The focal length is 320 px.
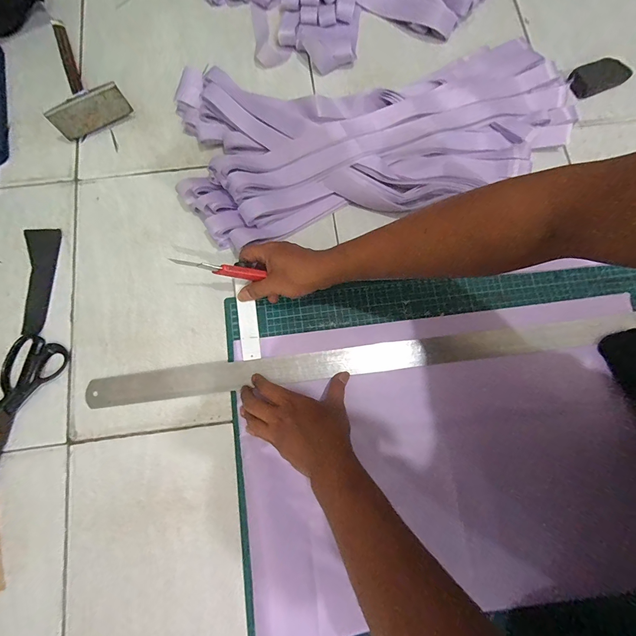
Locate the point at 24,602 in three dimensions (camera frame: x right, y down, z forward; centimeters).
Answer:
(-35.6, 34.4, 38.7)

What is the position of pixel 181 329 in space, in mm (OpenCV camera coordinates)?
(-195, 16, 460)

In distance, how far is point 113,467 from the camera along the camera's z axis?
0.421 m

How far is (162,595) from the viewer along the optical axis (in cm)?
38.3

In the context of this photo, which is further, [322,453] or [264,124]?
[264,124]

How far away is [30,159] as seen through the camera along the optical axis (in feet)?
1.689

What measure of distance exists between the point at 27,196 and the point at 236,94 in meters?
0.364

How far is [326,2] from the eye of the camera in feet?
1.823

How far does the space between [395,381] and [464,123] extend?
0.425 m

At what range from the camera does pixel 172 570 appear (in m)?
0.389

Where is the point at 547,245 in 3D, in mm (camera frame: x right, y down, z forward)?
(184, -58, 257)

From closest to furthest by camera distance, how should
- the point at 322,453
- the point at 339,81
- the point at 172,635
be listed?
the point at 322,453, the point at 172,635, the point at 339,81

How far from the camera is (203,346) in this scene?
1.487ft

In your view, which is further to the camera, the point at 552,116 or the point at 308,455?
the point at 552,116

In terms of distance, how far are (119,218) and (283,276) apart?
0.980 feet

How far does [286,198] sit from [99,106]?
32.0 centimetres

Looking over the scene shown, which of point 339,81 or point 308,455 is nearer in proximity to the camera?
point 308,455

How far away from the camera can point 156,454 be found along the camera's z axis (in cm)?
42.1

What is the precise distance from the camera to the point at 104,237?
1.599 ft

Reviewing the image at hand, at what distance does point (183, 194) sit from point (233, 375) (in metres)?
0.281

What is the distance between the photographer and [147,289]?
1.546 ft

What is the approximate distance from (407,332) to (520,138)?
0.372 meters

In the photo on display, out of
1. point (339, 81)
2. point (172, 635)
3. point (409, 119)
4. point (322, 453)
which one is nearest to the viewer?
point (322, 453)
